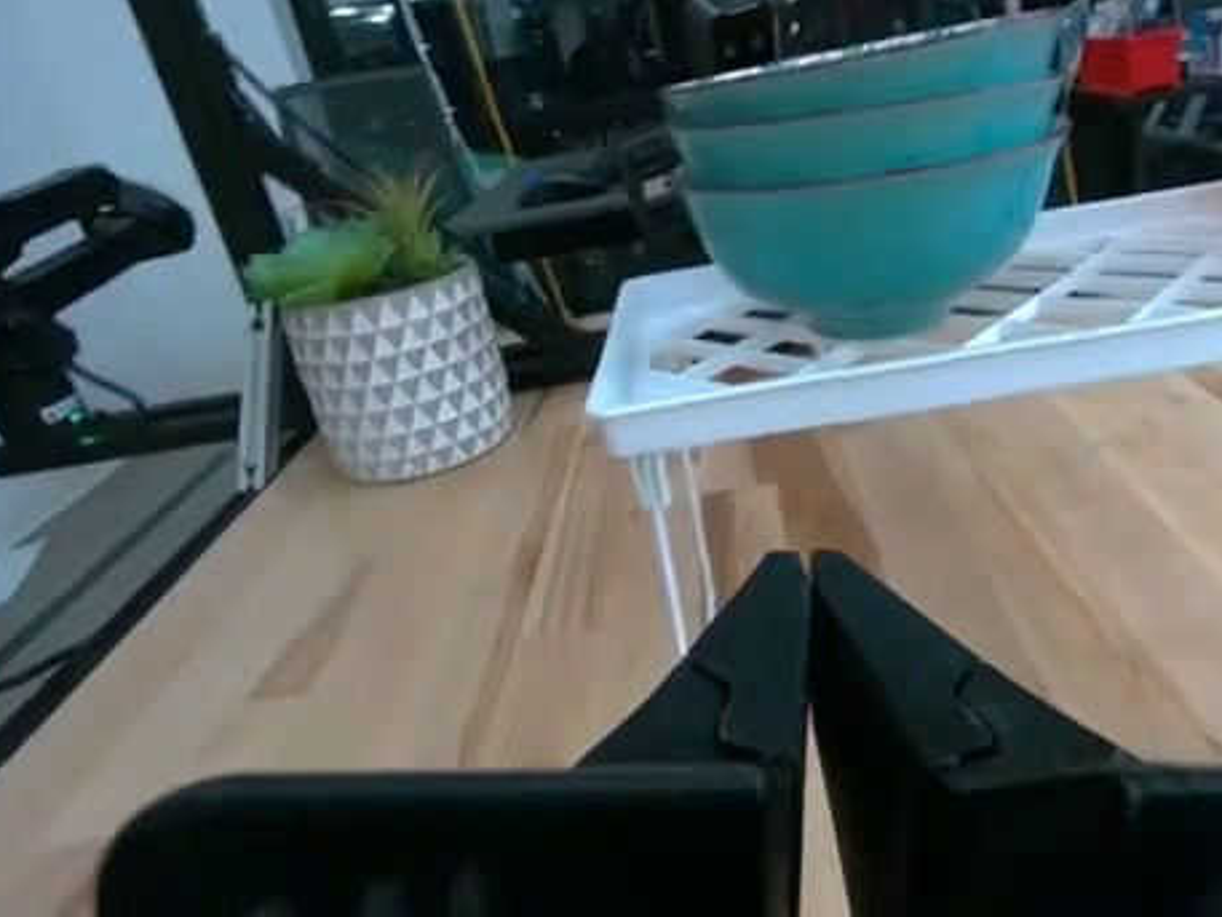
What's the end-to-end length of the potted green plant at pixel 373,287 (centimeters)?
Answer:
18.4 centimetres
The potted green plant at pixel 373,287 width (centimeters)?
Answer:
13.1 centimetres
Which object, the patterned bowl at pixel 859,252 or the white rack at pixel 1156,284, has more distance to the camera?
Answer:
The white rack
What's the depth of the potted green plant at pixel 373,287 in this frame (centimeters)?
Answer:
56.7 centimetres
